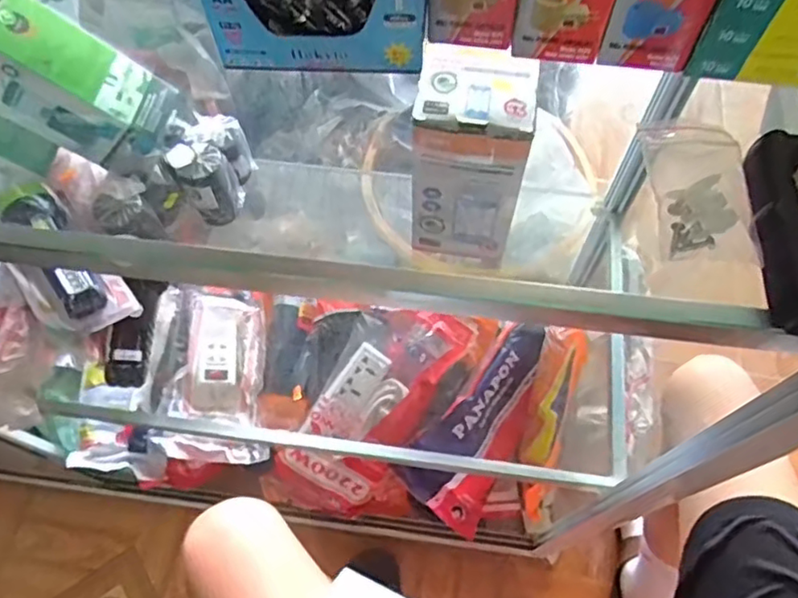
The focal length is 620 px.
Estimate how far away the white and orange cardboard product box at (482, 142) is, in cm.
64.0
